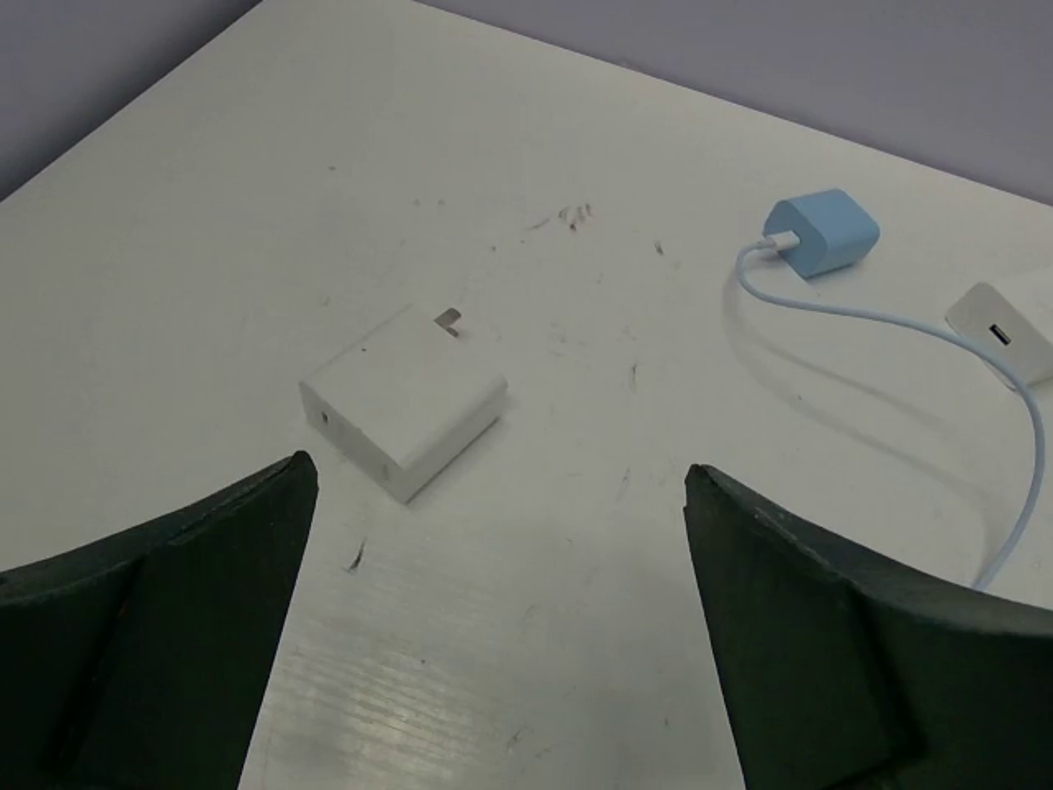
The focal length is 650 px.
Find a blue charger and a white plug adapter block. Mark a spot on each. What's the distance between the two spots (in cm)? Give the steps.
Blue charger: at (823, 232), depth ≈ 33.4 cm
White plug adapter block: at (405, 405), depth ≈ 23.3 cm
Offset in the image plane ≈ 21.8 cm
Depth offset = 33.4 − 23.3 = 10.1 cm
Total distance = √(offset in the image plane² + depth offset²) = √(21.8² + 10.1²) = 24.0 cm
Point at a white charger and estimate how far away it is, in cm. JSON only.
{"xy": [1007, 321], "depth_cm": 32.3}
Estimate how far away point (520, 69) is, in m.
0.421
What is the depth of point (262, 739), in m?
0.190
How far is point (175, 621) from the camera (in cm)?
9.1
